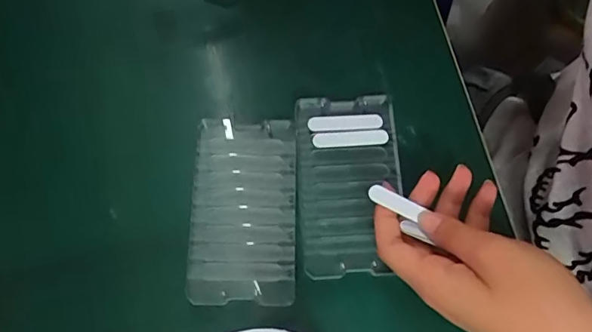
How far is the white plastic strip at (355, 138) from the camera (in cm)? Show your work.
Endpoints: (312, 141), (389, 137)
Real size ~ 5.3 cm
Size in pixels = sqrt((389 - 312)**2 + (141 - 137)**2) = 77 px
Focal length ~ 480 px
Distance = focal length * real size / size in pixels = 480 * 5.3 / 77 = 33.0 cm
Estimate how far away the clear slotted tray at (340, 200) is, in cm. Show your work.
Endpoints: (326, 98), (334, 279)
Real size ~ 12.2 cm
Size in pixels = sqrt((334 - 326)**2 + (279 - 98)**2) = 181 px
Distance = focal length * real size / size in pixels = 480 * 12.2 / 181 = 32.4 cm
